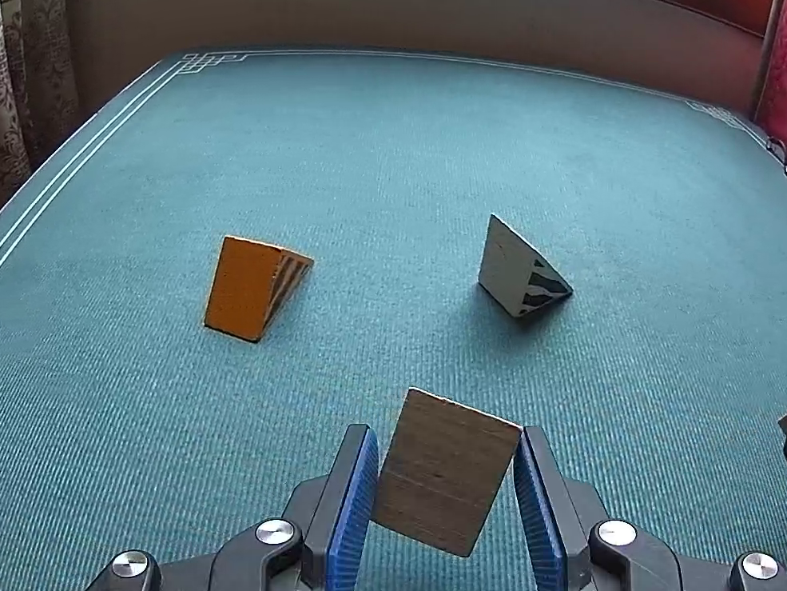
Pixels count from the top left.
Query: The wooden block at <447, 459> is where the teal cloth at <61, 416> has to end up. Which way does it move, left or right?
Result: Right
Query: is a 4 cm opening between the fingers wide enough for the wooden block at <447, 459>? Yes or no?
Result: Yes
